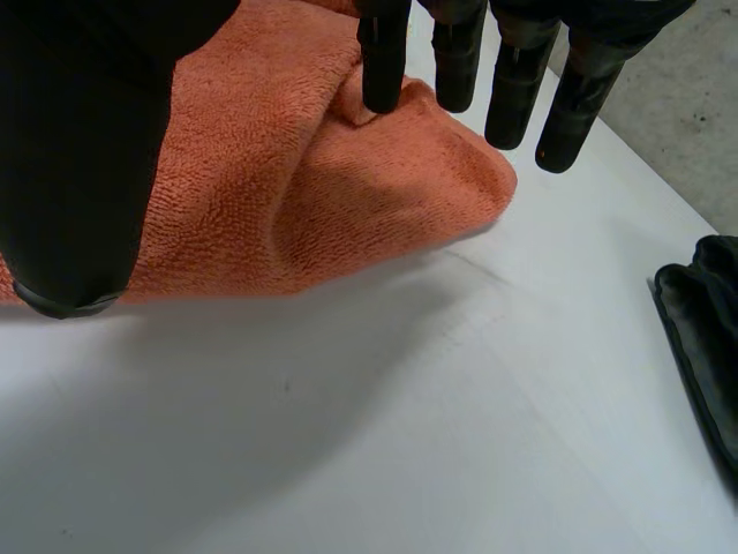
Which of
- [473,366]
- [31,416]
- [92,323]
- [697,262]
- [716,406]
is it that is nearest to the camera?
[31,416]

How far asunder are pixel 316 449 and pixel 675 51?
2.204 feet

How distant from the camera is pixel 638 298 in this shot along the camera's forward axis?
326 mm

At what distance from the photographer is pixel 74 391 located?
11.8 cm

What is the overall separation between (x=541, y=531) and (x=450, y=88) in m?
0.16

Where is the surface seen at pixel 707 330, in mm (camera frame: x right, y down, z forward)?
(223, 37, 294)

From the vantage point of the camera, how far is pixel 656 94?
0.59 metres

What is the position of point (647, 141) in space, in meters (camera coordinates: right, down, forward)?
(0.381, -0.178, 0.608)

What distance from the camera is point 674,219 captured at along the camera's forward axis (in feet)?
1.66

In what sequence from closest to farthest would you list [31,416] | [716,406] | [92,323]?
[31,416], [92,323], [716,406]

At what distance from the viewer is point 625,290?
324 mm

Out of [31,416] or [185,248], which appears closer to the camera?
[31,416]

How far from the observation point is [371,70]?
15.1 centimetres

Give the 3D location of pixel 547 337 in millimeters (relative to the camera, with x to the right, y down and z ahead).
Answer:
(97, 34, 241)

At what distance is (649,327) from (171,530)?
313mm

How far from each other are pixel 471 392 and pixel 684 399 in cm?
17.2

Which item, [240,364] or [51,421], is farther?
[240,364]

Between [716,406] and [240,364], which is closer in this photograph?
[240,364]

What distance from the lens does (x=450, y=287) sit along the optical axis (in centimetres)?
22.6

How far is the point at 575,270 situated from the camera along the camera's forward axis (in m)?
0.30

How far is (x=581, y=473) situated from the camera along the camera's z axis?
19.4 centimetres

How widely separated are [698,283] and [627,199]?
0.17 metres

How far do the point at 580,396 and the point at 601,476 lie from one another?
0.127 feet
